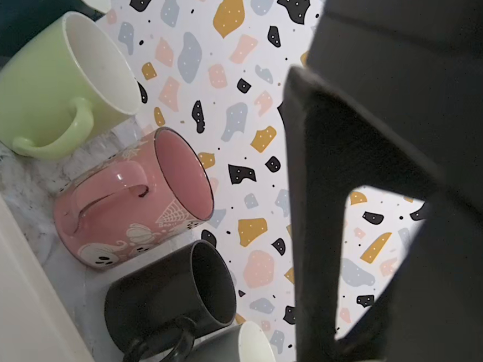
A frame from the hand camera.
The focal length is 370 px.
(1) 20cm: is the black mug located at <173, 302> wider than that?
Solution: no
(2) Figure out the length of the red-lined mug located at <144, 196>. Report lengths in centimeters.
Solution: 13.9
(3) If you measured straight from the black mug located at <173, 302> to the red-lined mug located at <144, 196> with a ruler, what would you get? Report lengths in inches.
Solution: 3.5
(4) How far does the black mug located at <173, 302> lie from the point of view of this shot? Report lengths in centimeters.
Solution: 32.4
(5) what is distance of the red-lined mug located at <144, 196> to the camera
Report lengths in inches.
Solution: 11.8
